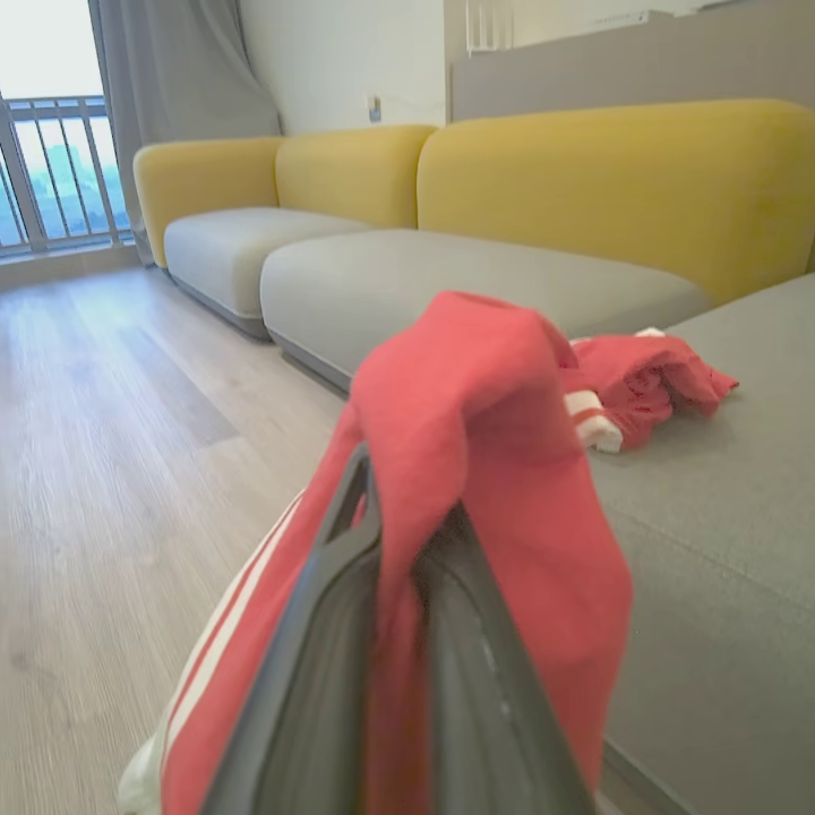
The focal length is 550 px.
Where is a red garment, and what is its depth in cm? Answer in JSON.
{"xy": [637, 377], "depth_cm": 49.5}
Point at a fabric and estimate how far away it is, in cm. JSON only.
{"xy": [678, 188], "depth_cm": 116.8}
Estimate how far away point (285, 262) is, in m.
1.57
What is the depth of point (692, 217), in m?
1.16
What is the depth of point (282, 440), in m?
1.30
